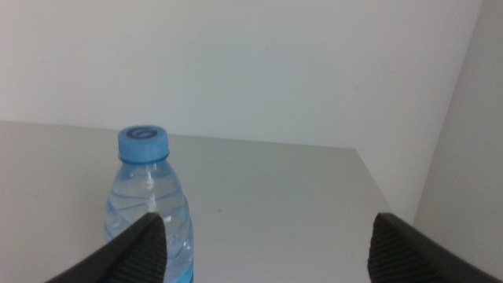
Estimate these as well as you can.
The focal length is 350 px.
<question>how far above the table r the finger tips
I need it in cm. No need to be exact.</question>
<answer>About 18 cm.</answer>
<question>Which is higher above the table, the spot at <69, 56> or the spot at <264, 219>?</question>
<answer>The spot at <69, 56>.</answer>
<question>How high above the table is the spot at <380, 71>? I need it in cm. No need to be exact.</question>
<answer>About 15 cm.</answer>
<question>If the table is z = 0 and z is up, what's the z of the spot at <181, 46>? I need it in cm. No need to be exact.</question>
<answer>About 16 cm.</answer>
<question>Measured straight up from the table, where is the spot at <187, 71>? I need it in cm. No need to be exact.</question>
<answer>About 12 cm.</answer>
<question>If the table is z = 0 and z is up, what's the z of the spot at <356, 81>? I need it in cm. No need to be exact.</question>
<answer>About 13 cm.</answer>
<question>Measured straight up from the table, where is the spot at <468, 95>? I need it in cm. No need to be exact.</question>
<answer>About 13 cm.</answer>
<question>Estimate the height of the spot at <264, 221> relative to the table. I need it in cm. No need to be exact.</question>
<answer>About 0 cm.</answer>
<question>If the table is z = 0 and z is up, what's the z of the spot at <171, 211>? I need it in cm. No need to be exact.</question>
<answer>About 11 cm.</answer>
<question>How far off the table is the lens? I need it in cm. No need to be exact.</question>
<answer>About 26 cm.</answer>
